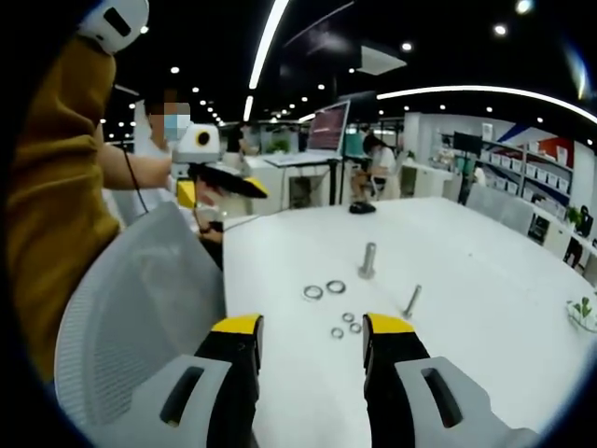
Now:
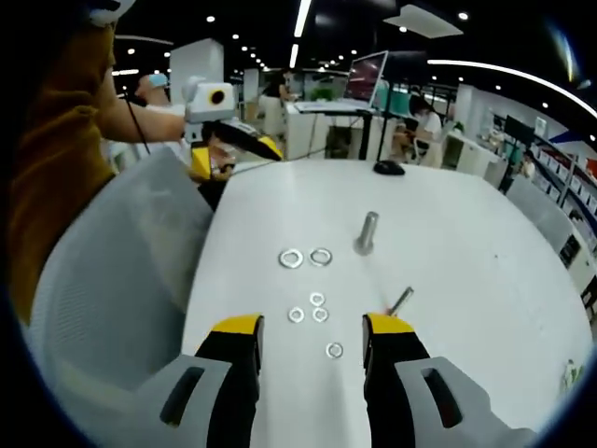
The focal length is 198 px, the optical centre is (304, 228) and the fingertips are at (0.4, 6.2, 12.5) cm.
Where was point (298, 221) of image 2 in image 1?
[305, 262]
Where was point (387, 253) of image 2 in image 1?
[386, 273]
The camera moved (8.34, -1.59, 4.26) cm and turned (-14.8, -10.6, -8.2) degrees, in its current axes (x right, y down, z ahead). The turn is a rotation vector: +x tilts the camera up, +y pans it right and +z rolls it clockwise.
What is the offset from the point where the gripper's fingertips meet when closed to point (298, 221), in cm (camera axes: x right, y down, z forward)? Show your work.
Match in image 1: (305, 262)
Lens distortion: small
Corrected for the turn = (305, 262) rotated by (14.8, 10.6, 8.2) degrees = (341, 213)
Disparity in x = 341 − 298 = 43 px
Pixels from centre = 341 − 304 = 37 px
Depth = (focal length × move right − pixels from centre × move ahead) / disparity = (198 × 8.34 − 37 × 4.26) / 43 = (1651.32 − 157.62) / 43 = 1493.7 / 43 = 34.7 cm
Right of the camera = (x − centre x) × depth / focal length = (298 − 304) × 34.7 / 198 = -1.1 cm
Down from the camera = (y − centre y) × depth / focal length = (221 − 228) × 34.7 / 198 = -1.2 cm
Offset = (right, down, depth) − fingertips = (-1.1, -1.2, 34.7) − (0.4, 6.2, 12.5) = (-1.5, -7.4, 22.2) cm
Between the fingers? no
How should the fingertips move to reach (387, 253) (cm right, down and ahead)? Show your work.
Match in image 1: (386, 273)
Lens distortion: small
Corrected for the turn = (386, 273) rotated by (14.8, 10.6, 8.2) degrees = (425, 238)
Disparity in x = 425 − 387 = 38 px
Pixels from centre = 425 − 304 = 121 px
Depth = (focal length × move right − pixels from centre × move ahead) / disparity = (198 × 8.34 − 121 × 4.26) / 38 = (1651.32 − 515.46) / 38 = 1135.86 / 38 = 29.9 cm
Right of the camera ≈ 13.4 cm
Down from the camera ≈ 4.0 cm
Offset = (right, down, depth) − fingertips = (13.4, 4.0, 29.9) − (0.4, 6.2, 12.5) = (13.0, -2.2, 17.4) cm
Between the fingers? no
